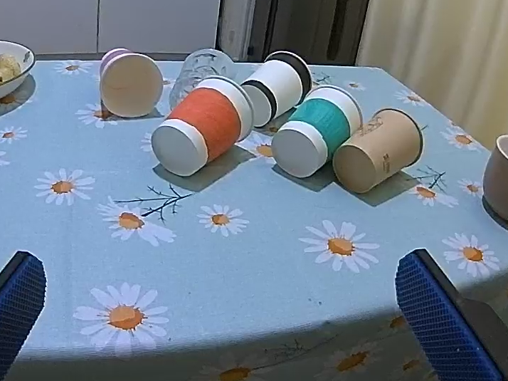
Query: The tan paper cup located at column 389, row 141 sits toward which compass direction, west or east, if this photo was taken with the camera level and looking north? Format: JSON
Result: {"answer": "east"}
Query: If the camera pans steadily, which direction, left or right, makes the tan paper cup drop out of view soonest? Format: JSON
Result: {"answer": "left"}
